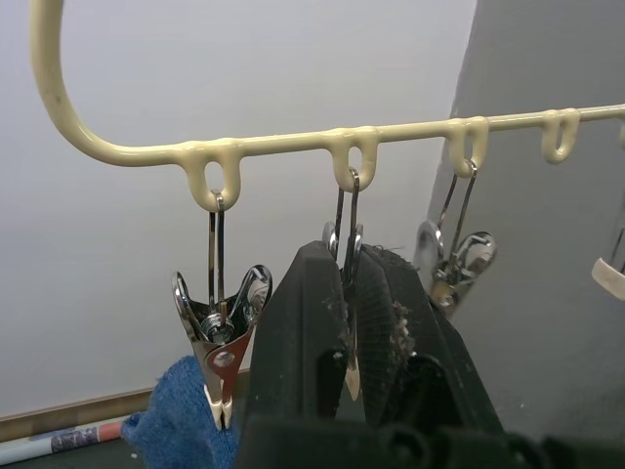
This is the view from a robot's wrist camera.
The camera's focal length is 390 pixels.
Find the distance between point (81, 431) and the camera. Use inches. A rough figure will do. 35 in
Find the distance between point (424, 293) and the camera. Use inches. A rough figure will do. 3 in
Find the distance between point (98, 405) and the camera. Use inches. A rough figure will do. 35 in
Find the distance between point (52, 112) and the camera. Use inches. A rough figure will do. 4 in
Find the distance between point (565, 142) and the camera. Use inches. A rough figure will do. 7 in
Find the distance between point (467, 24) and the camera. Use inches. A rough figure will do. 34 in
